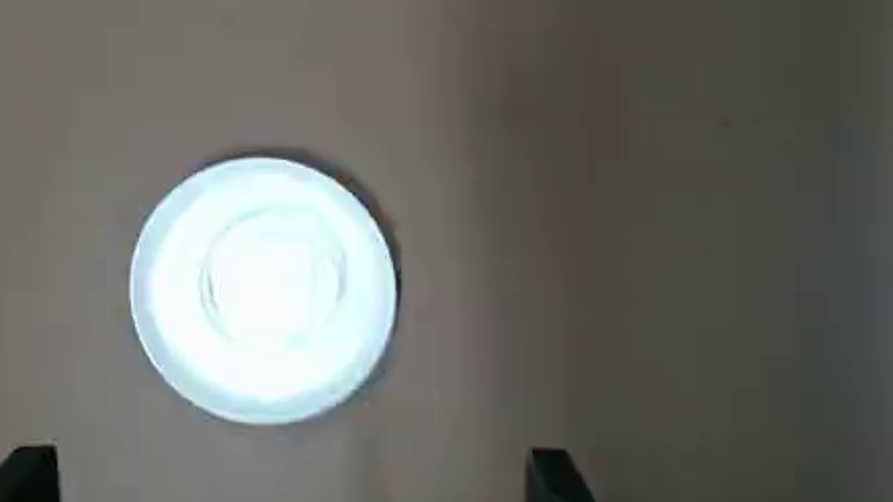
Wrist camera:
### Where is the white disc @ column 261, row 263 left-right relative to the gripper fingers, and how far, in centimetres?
5.4 centimetres left

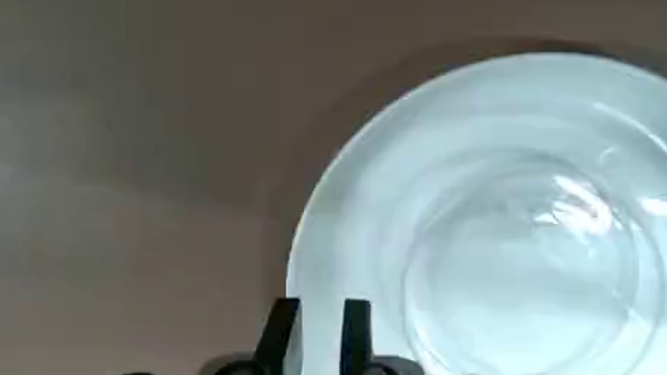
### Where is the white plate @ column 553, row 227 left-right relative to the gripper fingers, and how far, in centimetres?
8.3 centimetres right

